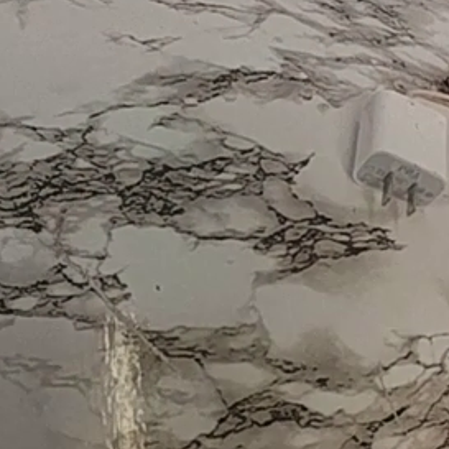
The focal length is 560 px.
After a quarter turn to the left, which edge would the white charger plug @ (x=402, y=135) be closer to, the top or bottom?
top
Scanning this image left to right, as in English, would you reach the white charger plug after or before the centre?
after
